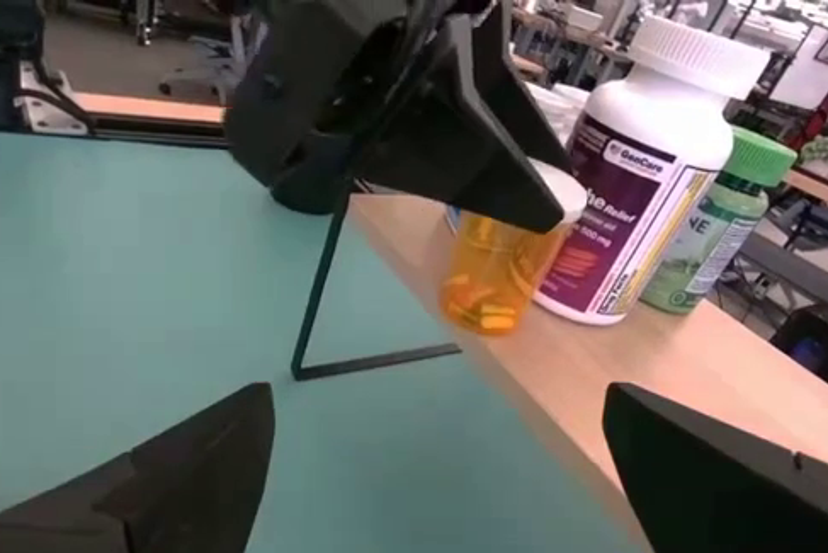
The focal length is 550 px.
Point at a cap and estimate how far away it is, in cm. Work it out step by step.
Location: (694, 57)
Edges: (635, 36), (757, 77)
Apparent size = √((757 − 635)² + (77 − 36)²) = 129 px
True size ≈ 5.1 cm
Depth = focal length × true size / apparent size = 550 × 5.1 / 129 = 21.7 cm
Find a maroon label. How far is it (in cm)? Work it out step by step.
Location: (623, 169)
Edges: (558, 301), (630, 138)
Apparent size = √((630 − 558)² + (301 − 138)²) = 178 px
True size ≈ 7.9 cm
Depth = focal length × true size / apparent size = 550 × 7.9 / 178 = 24.4 cm
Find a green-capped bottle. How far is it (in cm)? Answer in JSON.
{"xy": [720, 223], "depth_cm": 27.6}
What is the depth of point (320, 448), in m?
0.343
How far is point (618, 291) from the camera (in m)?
0.261
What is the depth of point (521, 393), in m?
0.213
